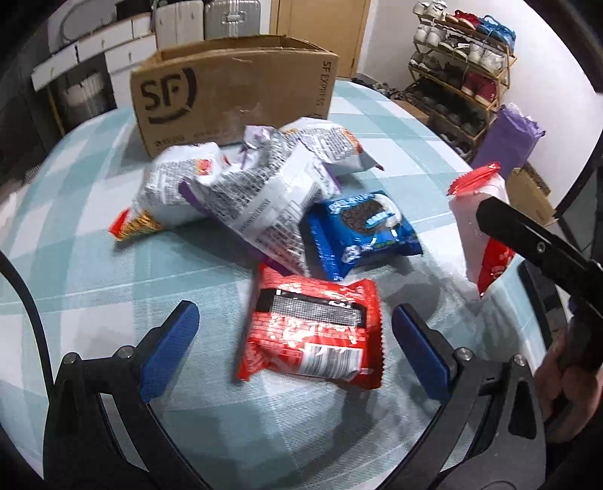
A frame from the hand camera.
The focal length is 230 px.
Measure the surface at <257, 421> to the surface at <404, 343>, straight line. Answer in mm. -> Roughly 84 millimeters.
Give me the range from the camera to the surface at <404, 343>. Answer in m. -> Roughly 0.091 meters.
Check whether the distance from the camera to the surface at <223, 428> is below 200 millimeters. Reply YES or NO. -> YES.
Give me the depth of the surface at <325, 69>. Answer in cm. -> Roughly 18.3 centimeters.
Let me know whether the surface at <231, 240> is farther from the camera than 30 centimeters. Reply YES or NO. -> NO.
